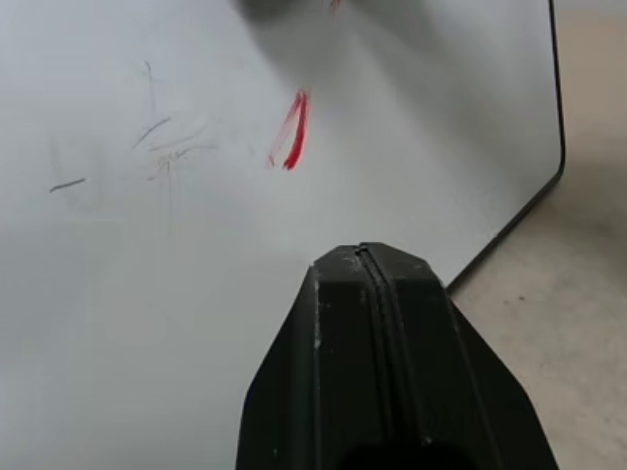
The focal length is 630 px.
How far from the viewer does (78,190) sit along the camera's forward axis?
0.358 ft

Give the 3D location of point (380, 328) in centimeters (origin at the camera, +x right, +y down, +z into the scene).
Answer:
(0.7, 1.0, 7.0)

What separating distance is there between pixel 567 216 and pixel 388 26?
0.14 metres

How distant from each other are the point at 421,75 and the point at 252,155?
0.08 metres

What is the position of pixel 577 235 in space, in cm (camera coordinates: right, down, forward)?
(11.0, 0.0, 26.3)

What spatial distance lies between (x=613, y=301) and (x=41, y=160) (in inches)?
7.80

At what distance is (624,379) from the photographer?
0.19 meters

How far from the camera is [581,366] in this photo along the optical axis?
0.20 m

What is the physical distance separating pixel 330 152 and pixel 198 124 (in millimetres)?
44

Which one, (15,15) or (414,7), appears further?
(414,7)

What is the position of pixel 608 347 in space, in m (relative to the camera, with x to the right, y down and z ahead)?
(0.095, 0.036, 0.204)

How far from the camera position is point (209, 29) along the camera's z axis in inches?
5.10

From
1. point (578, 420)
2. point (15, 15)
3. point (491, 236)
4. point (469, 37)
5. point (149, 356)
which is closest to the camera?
point (15, 15)

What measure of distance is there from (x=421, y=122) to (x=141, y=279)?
11.0cm

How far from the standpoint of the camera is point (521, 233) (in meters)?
0.27

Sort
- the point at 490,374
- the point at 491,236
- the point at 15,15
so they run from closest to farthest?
1. the point at 490,374
2. the point at 15,15
3. the point at 491,236

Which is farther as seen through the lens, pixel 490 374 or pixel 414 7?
pixel 414 7

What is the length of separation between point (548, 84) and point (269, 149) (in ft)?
0.60

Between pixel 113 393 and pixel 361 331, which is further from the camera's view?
pixel 113 393

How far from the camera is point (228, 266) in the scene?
5.45 inches

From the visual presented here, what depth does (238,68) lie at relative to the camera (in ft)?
0.45

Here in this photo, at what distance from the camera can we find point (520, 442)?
6.3 cm

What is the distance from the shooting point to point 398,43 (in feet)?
0.60
